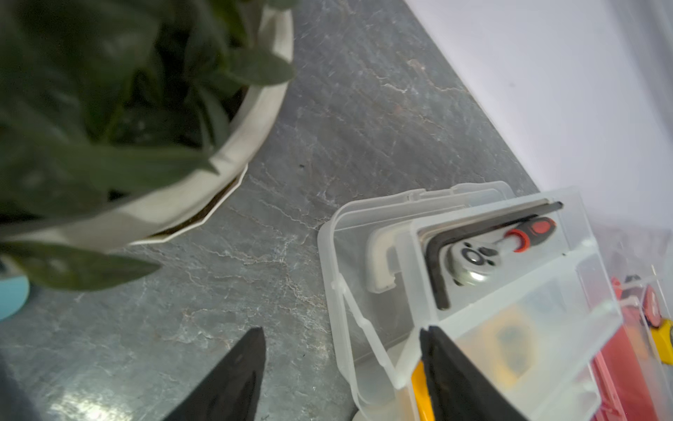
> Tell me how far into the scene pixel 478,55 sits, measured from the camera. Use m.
It's roughly 0.387 metres from the lens.
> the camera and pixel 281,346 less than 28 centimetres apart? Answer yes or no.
Yes.
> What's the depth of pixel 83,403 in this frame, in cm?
I'd say 14.7 centimetres.
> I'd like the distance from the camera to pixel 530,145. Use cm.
It's roughly 45.0 centimetres from the lens.
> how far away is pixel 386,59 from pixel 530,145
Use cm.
They're about 33.7 centimetres apart.
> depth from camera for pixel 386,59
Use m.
Depth: 0.321 metres.
